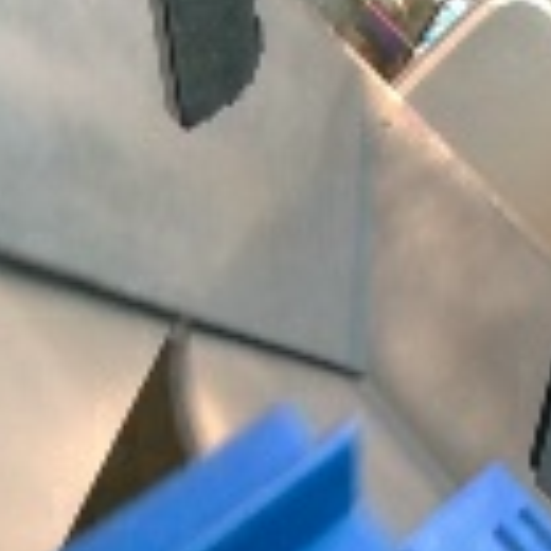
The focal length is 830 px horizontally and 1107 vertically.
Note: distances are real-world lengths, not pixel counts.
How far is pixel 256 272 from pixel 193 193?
6.9 cm

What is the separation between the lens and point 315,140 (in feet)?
2.079

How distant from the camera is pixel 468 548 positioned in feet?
1.142

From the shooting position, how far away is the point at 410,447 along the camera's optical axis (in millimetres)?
607

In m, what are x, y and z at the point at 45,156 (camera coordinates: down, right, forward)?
(-0.041, -0.107, 0.404)

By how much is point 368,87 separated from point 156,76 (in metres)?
0.279

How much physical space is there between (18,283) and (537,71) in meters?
0.908

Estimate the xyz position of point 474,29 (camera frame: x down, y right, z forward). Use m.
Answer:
(-0.255, 0.278, 1.166)

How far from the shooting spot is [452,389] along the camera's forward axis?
0.623 meters

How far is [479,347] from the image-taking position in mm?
624

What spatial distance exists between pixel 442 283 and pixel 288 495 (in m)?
0.502

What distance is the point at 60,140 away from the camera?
0.413 metres

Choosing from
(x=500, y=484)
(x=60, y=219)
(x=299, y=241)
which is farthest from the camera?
(x=299, y=241)

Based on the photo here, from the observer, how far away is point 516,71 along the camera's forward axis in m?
1.133

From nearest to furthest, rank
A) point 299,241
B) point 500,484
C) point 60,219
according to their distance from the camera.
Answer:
point 60,219 → point 500,484 → point 299,241

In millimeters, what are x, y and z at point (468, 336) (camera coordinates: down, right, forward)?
(36, 150, 631)

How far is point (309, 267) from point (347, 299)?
5.5 centimetres

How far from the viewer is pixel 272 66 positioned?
1.957ft

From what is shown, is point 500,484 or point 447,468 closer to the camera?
point 500,484

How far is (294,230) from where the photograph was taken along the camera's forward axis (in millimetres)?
589

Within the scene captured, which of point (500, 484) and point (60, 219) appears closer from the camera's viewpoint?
point (60, 219)

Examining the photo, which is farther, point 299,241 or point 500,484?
point 299,241

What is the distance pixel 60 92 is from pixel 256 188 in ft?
0.554
